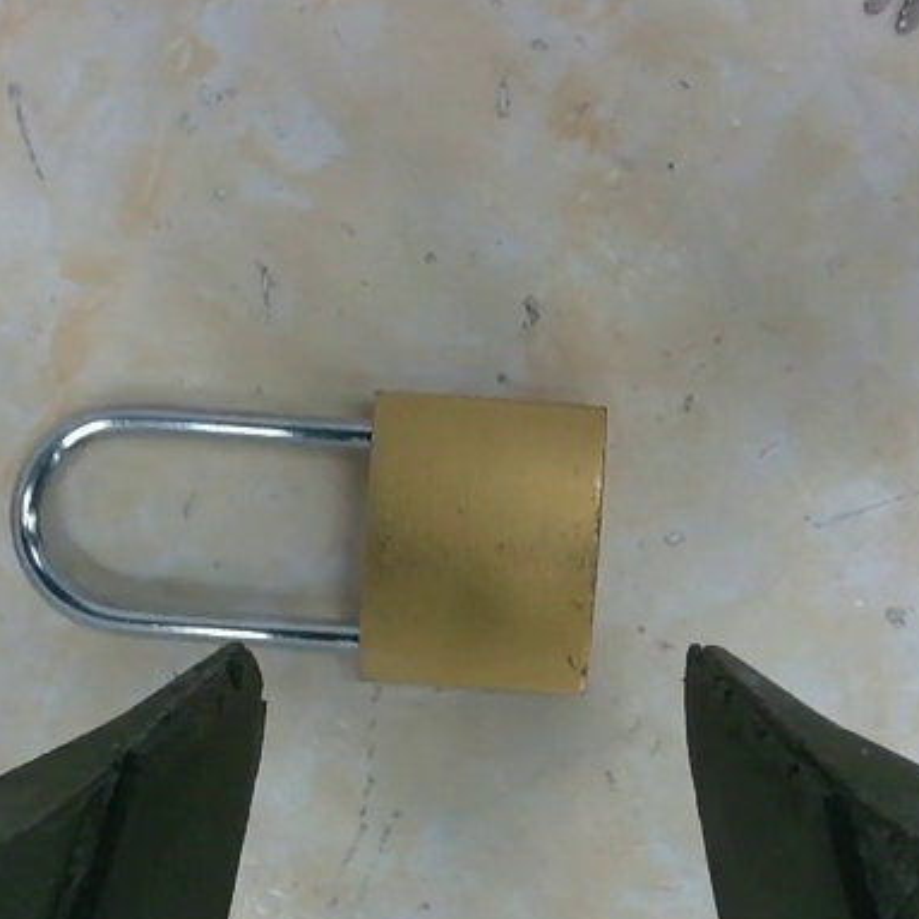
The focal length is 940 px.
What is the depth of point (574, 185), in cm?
19.0
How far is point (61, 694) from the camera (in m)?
0.19
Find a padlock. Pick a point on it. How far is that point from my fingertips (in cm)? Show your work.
Where the fingertips would meet: at (474, 674), depth ≈ 14.9 cm
Padlock: at (485, 485), depth ≈ 17.8 cm
Forward = object depth - fingertip depth = 17.8 - 14.9 = 2.9 cm
Right of the fingertips ≈ 0.2 cm
Down from the fingertips ≈ -3.2 cm
Straight-line distance = sqrt(forward^2 + right^2 + down^2) = sqrt(2.9^2 + 0.2^2 + (-3.2)^2) = 4.3 cm
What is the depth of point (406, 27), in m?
0.19
